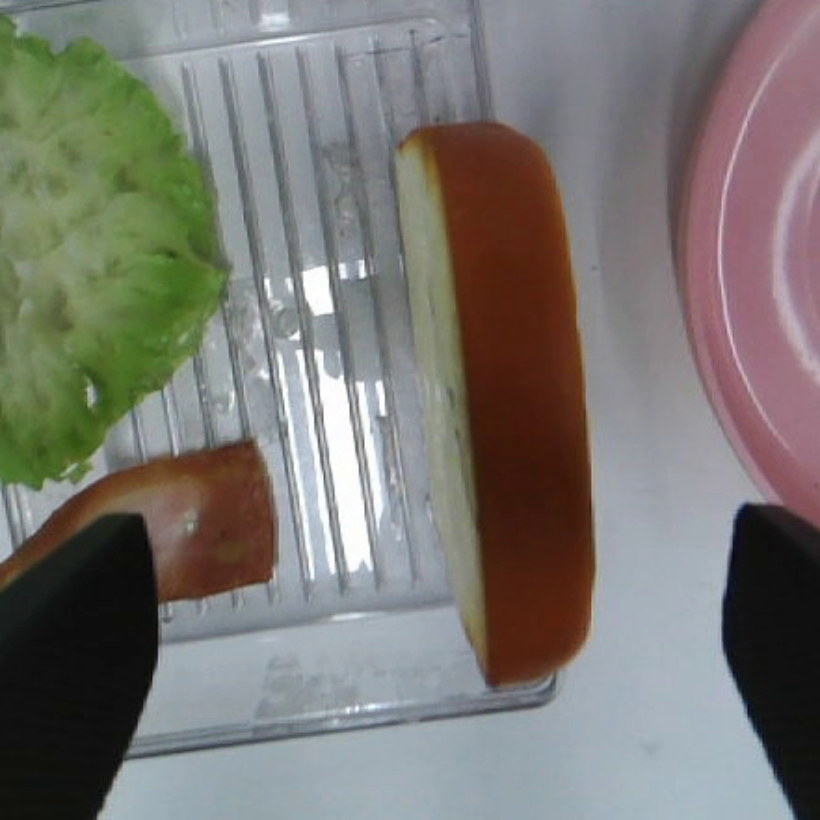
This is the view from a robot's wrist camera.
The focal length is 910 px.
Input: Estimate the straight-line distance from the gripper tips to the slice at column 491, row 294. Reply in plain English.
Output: Distance from the claw tips to the slice at column 491, row 294 is estimated at 41 millimetres.
